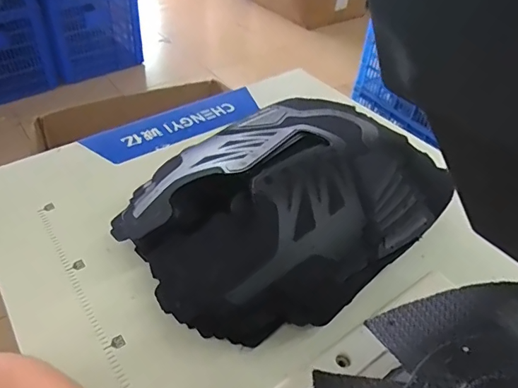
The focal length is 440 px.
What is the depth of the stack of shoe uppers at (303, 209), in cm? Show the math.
Opposite edges: (162, 311), (372, 118)
Actual size ≈ 28.0 cm
Size in the image = √((372 - 162)² + (311 - 118)²) = 285 px
Depth = focal length × actual size / size in the image = 440 × 28.0 / 285 = 43.2 cm
